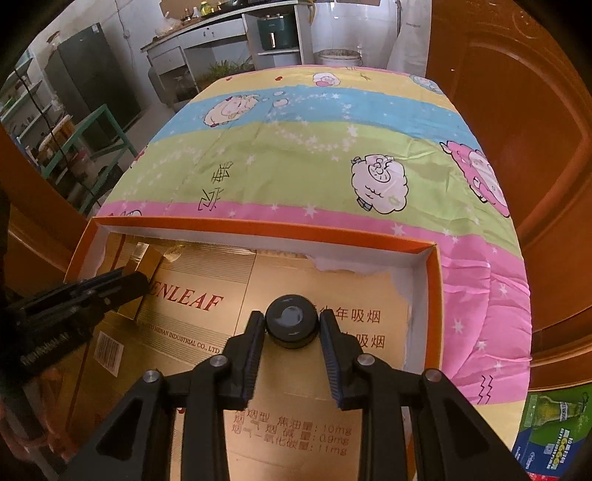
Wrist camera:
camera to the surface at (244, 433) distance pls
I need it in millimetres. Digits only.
100
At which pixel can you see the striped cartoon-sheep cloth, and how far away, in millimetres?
(333, 155), 192 mm
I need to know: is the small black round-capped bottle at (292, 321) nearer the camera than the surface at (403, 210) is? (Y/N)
Y
